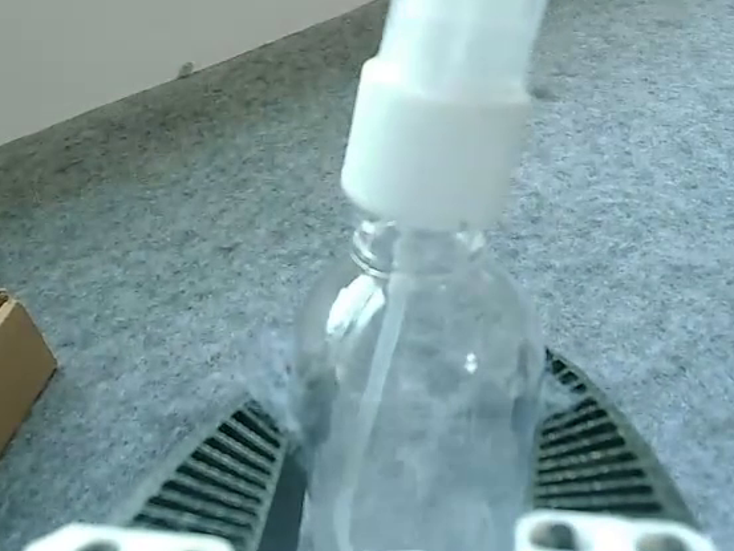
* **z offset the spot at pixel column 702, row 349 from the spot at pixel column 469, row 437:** 13.6 centimeters
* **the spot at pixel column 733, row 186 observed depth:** 30.9 centimeters
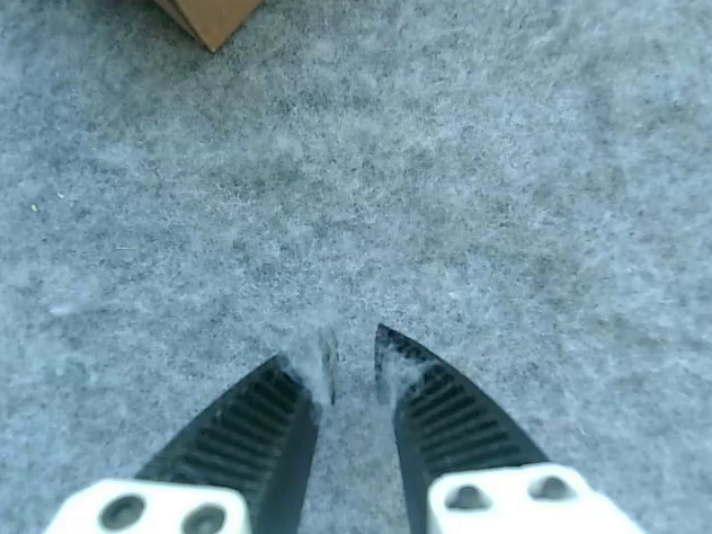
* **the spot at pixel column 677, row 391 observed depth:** 12.6 centimeters
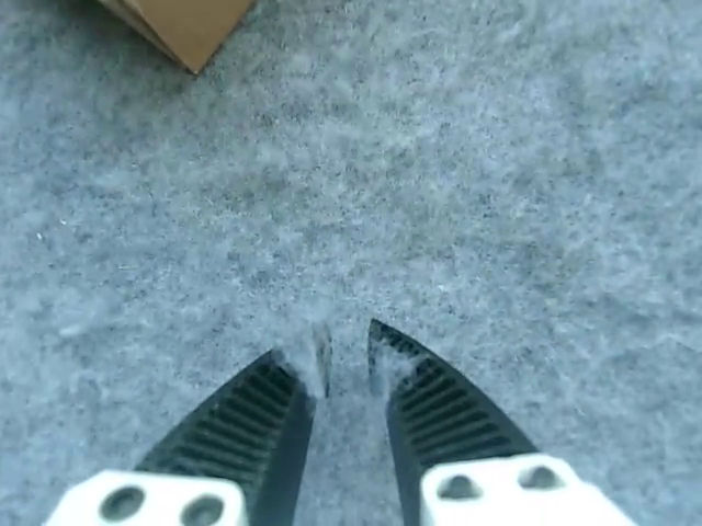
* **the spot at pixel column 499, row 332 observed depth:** 12.9 centimeters
